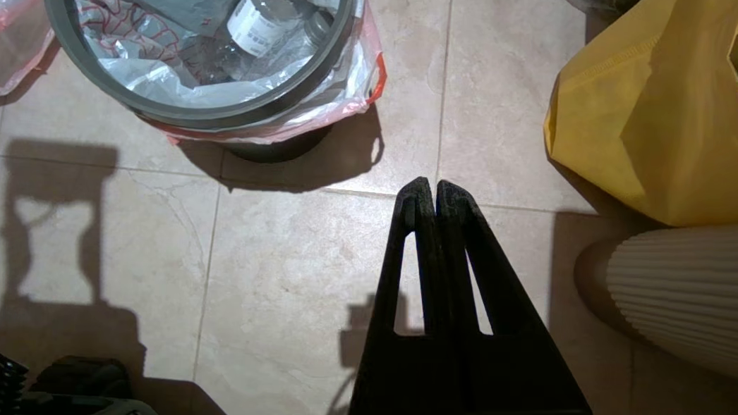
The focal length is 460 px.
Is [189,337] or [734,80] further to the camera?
[189,337]

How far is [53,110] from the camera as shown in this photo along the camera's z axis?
67.1cm

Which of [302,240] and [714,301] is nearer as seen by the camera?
[714,301]

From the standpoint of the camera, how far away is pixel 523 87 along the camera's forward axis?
661 millimetres

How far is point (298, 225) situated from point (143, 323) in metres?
0.247

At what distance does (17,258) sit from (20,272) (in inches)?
0.74

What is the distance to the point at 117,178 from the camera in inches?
25.99

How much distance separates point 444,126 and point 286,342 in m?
0.382

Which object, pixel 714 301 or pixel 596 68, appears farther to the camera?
pixel 596 68

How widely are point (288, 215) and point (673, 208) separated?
489 mm

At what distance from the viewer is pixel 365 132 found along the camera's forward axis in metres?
0.668

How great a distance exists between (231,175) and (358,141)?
19.1 cm

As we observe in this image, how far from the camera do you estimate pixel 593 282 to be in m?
0.594

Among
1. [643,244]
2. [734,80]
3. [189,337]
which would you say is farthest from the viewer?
[189,337]

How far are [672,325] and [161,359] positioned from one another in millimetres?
629

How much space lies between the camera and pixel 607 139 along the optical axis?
21.15 inches

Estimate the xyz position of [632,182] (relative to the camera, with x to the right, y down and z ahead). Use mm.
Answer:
(322, -31, 533)

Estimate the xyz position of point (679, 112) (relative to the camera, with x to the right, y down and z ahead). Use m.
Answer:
(0.320, -0.099, 0.446)

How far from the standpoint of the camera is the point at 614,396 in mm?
629

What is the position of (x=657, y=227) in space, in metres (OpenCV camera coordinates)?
(0.432, 0.031, 0.648)

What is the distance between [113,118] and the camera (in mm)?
674

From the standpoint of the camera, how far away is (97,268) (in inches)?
25.26

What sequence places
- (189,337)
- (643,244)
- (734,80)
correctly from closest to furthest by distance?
(734,80) < (643,244) < (189,337)
